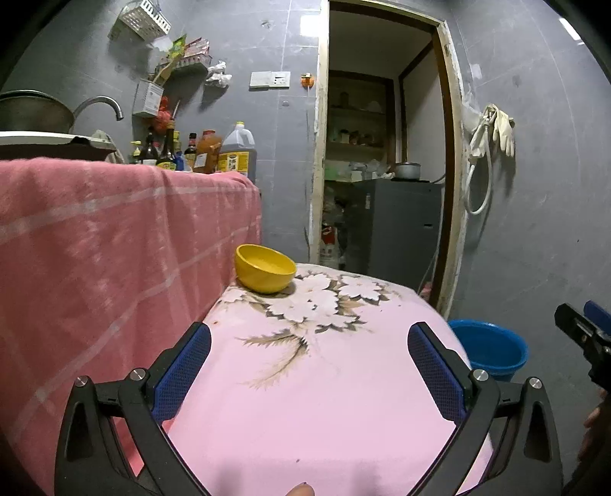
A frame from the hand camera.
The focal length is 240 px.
Please say whether the doorway appears left or right of the yellow bowl @ [255, 272] in the photo.
right

Is the pink checked cloth @ [113, 257] on the right-hand or left-hand side of the doorway in this picture?
left

If the robot picked up the doorway and carried it to the pink checked cloth @ [113, 257], would that object end up farther from the camera or closer to it than where it started?
closer

Does the yellow bowl @ [255, 272] measure wider than 58 millimeters? (Y/N)
Y

Which is it for the yellow bowl @ [255, 272] to reach the pink checked cloth @ [113, 257]: farther from the camera, or closer to it?
closer

For the pink checked cloth @ [113, 257] to reach the doorway, which vertical direction in the image does it need to move?
up

From what you can see on screen, is the yellow bowl @ [255, 272] up or down from the doorway?
down

